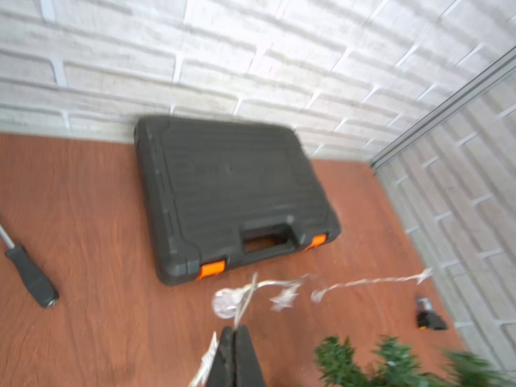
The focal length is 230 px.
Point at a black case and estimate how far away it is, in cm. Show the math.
Position in the image: (233, 187)
Edge pixels: (213, 121), (251, 263)
Apparent span = √((251 − 213)² + (263 − 121)²) = 147 px
Actual span ≈ 27.4 cm
Distance from the camera = focal length × actual span ÷ apparent span = 230 × 27.4 ÷ 147 = 42.9 cm
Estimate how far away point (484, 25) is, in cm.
45.5
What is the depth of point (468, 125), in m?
0.612
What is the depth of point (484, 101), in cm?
58.3
